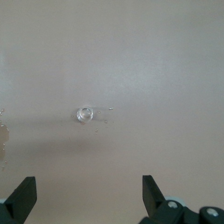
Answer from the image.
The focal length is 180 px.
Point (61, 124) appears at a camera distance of 64 cm.
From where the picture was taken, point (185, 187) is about 69 cm away.
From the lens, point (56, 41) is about 61 cm away.
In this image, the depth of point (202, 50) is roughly 64 cm.
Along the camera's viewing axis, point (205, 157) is 68 cm out.
